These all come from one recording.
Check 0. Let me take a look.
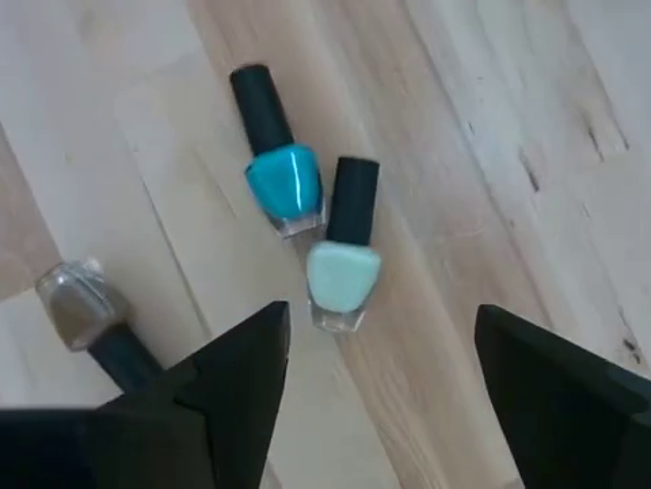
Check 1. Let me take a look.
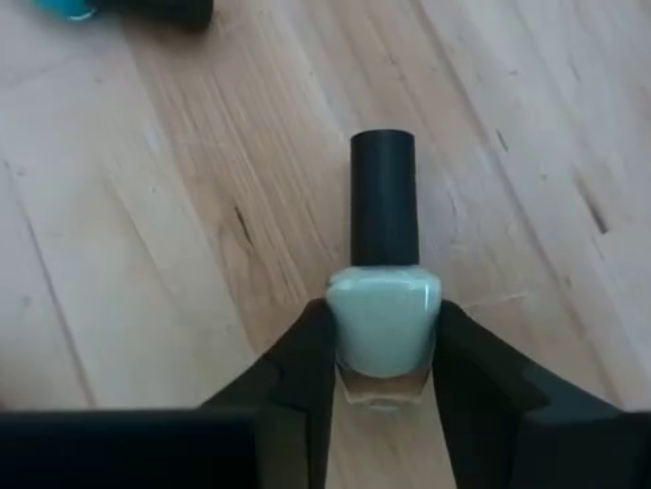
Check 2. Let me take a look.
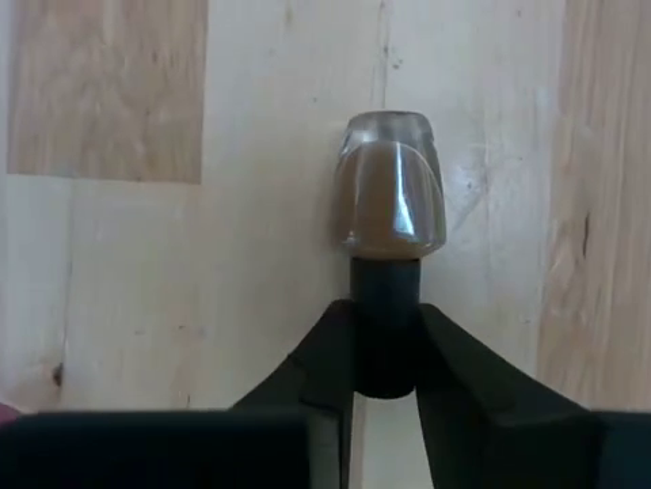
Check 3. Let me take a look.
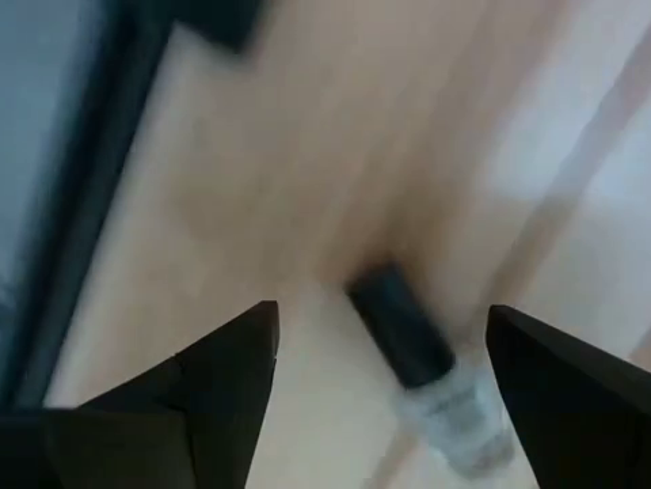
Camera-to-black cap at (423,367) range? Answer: Roughly 12.8 cm
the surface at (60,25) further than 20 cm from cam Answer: No
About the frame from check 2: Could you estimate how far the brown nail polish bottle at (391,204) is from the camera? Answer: Roughly 8.8 cm
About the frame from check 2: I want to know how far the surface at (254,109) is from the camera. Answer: Roughly 10.1 cm
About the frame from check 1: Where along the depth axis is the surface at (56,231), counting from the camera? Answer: Roughly 10.7 cm
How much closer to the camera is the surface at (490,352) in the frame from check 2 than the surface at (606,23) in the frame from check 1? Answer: 2.3 cm
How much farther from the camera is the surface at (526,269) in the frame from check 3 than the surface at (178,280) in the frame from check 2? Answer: 2.2 cm
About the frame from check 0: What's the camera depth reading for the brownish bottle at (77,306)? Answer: Roughly 16.6 cm
